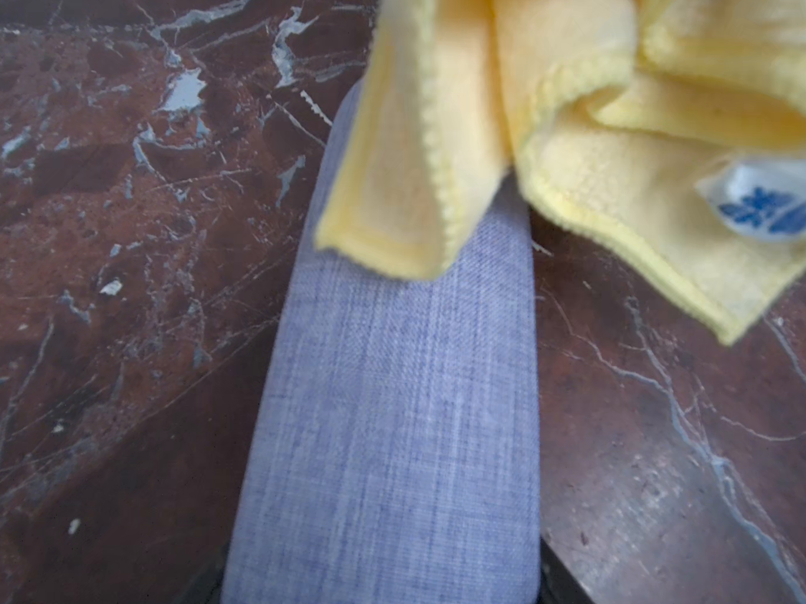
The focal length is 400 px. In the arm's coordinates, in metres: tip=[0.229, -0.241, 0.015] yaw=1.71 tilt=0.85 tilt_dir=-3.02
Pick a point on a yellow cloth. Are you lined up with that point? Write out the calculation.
Yellow cloth: pixel (709, 72)
Where the gripper would land if lowered straight down: (384, 555)
Error right in the picture ≈ 0.050 m
Error up in the picture ≈ 0.071 m
Picture right, in the arm's axes = (cos(yaw), sin(yaw)) = (cos(1.71), sin(1.71)) = (-0.139, 0.990)
Picture up, in the arm's axes = (-sin(yaw), cos(yaw)) = (-0.990, -0.139)
Move = error right × picture right + error up × picture up = 0.050 × (-0.139, 0.990) + 0.071 × (-0.990, -0.139) = (-0.077, 0.040) m
Goal = tip + move = (0.229, -0.241) + (-0.077, 0.040) = (0.152, -0.201) m
Distance to move = √((-0.077)² + 0.040²) = 0.087 m
Lined up (within 0.02 m)? 0.087 ≥ 0.02, so no
